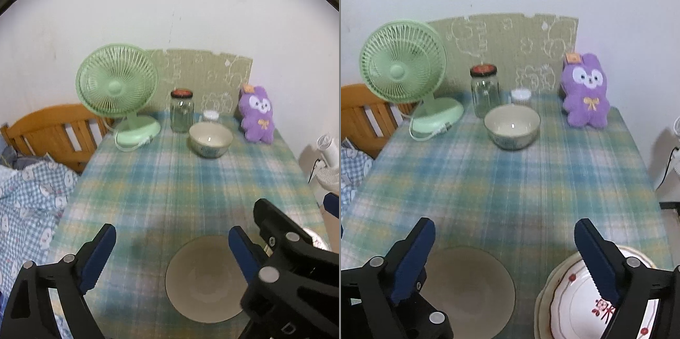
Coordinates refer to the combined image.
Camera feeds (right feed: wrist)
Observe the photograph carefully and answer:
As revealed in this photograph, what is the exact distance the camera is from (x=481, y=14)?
1.430 feet

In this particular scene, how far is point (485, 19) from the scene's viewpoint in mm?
445

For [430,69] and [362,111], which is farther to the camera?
[362,111]

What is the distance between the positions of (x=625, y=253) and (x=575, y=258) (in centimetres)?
7.7

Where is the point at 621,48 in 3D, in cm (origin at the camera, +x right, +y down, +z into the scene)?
(34.3, -36.4, 45.7)

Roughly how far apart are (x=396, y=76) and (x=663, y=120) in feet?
2.96

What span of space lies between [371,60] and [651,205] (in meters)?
0.68

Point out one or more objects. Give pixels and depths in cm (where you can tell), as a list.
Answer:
- grey bowl (470, 294)
- patterned bowl (512, 130)
- counter (505, 178): 40.9 cm
- stacked plates (574, 307): 21.7 cm

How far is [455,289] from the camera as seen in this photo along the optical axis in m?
0.22

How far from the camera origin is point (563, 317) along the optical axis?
7.60 inches

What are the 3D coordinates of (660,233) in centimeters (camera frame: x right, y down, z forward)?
(30.3, 12.8, 30.2)

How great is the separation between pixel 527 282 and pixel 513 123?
0.35m

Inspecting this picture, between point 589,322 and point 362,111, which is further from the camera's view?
point 362,111

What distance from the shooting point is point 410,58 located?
1.061 feet

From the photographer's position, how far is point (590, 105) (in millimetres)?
476

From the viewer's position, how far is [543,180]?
15.85 inches

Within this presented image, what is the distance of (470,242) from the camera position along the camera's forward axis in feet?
1.04

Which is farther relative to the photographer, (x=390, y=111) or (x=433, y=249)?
(x=390, y=111)
